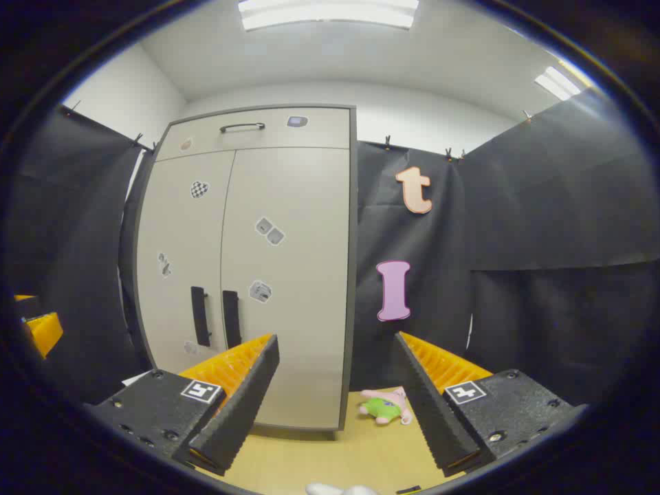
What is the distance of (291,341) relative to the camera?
1.324ft

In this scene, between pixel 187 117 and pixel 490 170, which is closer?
pixel 187 117

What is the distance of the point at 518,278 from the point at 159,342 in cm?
128.0

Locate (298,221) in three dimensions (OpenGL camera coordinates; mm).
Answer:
(-61, 57, -426)

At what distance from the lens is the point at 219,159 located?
0.431 meters

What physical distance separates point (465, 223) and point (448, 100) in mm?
1226

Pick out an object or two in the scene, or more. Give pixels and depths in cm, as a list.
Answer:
- tall beige shoe cabinet [249, 268]: 41.1 cm

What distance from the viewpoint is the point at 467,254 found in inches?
39.49

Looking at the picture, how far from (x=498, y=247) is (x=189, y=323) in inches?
46.31

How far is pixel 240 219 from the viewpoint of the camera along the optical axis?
42.0 centimetres

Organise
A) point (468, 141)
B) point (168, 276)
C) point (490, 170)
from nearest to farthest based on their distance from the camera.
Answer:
point (168, 276) → point (490, 170) → point (468, 141)

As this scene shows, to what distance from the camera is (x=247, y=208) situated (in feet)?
1.388

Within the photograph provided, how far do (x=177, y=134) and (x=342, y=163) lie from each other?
0.483 meters

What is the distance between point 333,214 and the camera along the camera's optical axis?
1.416 ft

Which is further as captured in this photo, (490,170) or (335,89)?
(335,89)

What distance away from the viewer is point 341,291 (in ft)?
1.372

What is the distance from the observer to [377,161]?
1079 millimetres

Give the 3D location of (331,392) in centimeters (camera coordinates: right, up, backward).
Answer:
(0.1, -37.6, -40.2)
